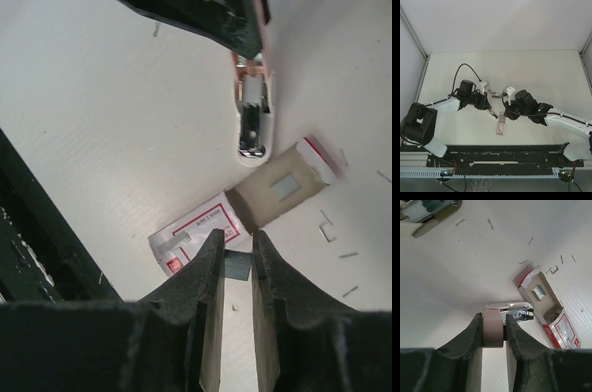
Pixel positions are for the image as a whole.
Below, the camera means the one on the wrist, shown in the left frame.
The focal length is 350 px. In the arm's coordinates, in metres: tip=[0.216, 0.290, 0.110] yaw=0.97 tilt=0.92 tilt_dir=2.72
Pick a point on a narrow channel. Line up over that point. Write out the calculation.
Narrow channel: at (247, 138)
Spot straight below the gripper: (273, 221)
Error right in the image ≈ -0.015 m
Error up in the image ≈ 0.056 m
Image right, in the arm's axes = (cos(yaw), sin(yaw)) = (cos(0.97), sin(0.97)) = (0.565, 0.825)
Image up, in the arm's axes = (-sin(yaw), cos(yaw)) = (-0.825, 0.565)
Move = error right × image right + error up × image up = -0.015 × (0.565, 0.825) + 0.056 × (-0.825, 0.565) = (-0.055, 0.019) m
Target = tip + move = (0.216, 0.290) + (-0.055, 0.019) = (0.161, 0.309) m
Distance to move = √((-0.055)² + 0.019²) = 0.058 m
Lined up to begin with (within 0.02 m)? 0.058 ≥ 0.02, so no
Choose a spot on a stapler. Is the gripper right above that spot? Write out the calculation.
Stapler: at (253, 110)
Spot straight below the gripper: (273, 221)
Error right in the image ≈ -0.012 m
Error up in the image ≈ 0.076 m
Image right, in the arm's axes = (cos(yaw), sin(yaw)) = (cos(0.97), sin(0.97)) = (0.565, 0.825)
Image up, in the arm's axes = (-sin(yaw), cos(yaw)) = (-0.825, 0.565)
Move = error right × image right + error up × image up = -0.012 × (0.565, 0.825) + 0.076 × (-0.825, 0.565) = (-0.069, 0.033) m
Target = tip + move = (0.216, 0.290) + (-0.069, 0.033) = (0.147, 0.323) m
Distance to move = √((-0.069)² + 0.033²) = 0.076 m
Lined up (within 0.02 m)? 0.076 ≥ 0.02, so no
